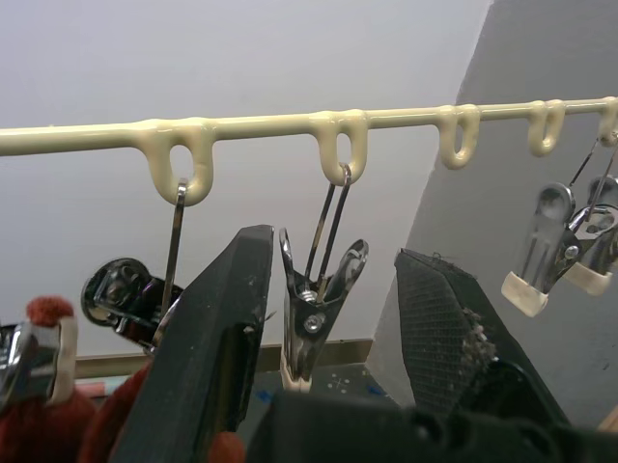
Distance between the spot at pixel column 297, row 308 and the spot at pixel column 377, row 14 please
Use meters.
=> 0.805 meters
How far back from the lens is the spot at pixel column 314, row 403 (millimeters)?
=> 54 millimeters
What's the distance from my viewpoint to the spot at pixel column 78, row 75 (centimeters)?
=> 64.5 centimeters
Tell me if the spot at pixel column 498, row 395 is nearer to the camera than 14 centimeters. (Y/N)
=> Y
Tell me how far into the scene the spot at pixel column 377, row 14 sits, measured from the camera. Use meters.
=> 0.755 meters
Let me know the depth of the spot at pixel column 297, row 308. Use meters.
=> 0.102 meters
